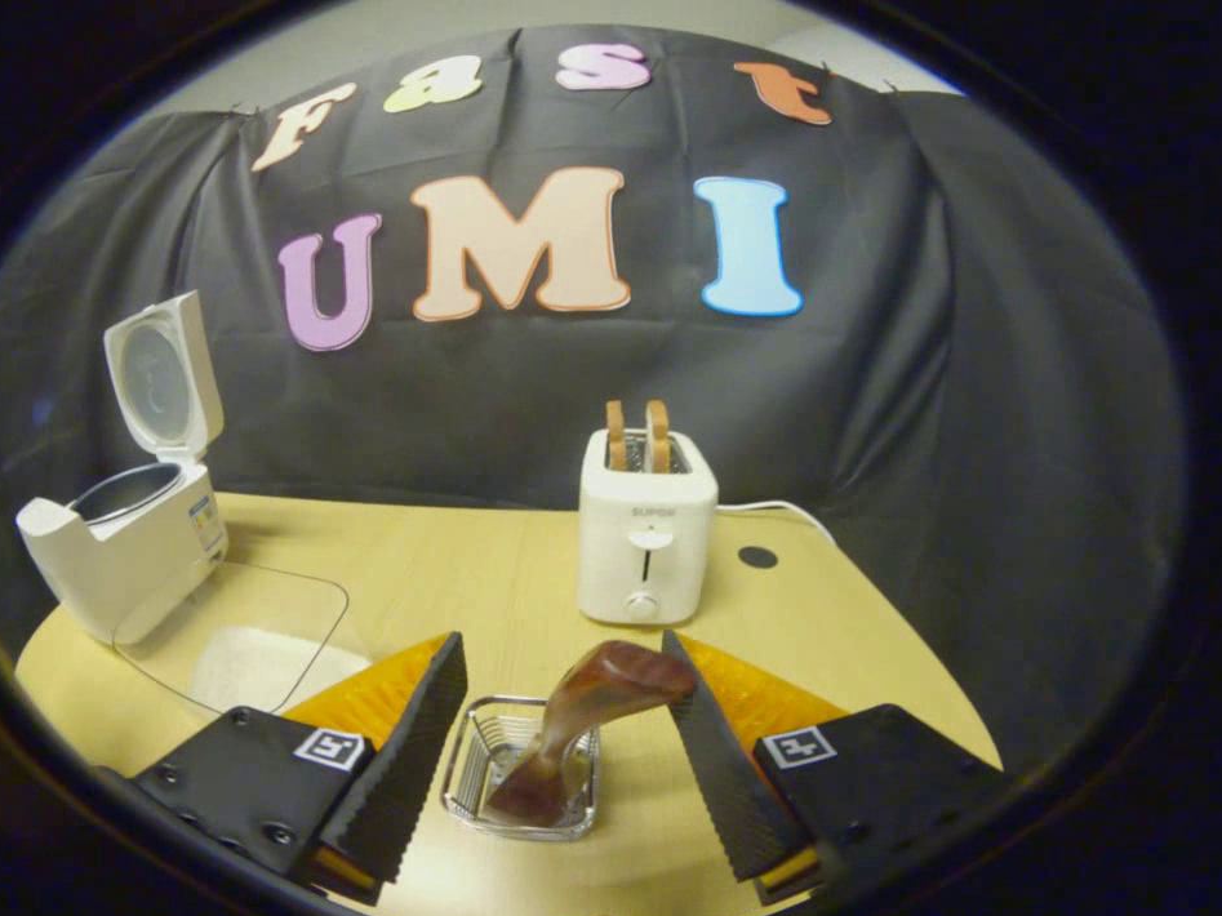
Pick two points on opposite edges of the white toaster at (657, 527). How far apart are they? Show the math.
Actual span ≈ 11.0 cm
Edges: (580, 524), (710, 530)
Span in pixels = sqrt((710 - 580)^2 + (530 - 524)^2) = 130 px
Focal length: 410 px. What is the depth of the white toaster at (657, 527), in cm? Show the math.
Depth = focal length * actual span / span in pixels = 410 * 11.0 / 130 = 34.7 cm
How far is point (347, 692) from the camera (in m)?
0.09
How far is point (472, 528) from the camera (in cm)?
57.0
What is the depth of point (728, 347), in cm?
57.4
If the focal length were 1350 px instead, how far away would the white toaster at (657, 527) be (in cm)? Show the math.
Depth = focal length * actual span / span in pixels = 1350 * 11.0 / 130 = 114.2 cm
